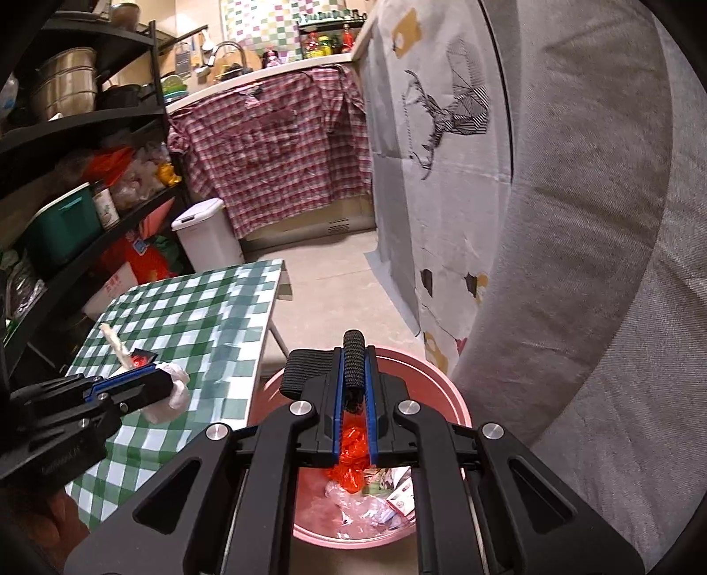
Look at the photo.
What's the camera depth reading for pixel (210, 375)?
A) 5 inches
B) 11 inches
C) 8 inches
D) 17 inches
B
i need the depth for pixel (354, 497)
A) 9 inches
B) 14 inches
B
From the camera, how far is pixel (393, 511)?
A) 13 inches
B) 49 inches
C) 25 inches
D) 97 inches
A
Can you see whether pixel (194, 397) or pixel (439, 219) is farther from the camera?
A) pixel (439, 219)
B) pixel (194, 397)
A
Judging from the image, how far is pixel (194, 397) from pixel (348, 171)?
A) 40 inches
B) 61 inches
A
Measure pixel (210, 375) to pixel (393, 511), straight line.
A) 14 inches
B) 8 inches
A
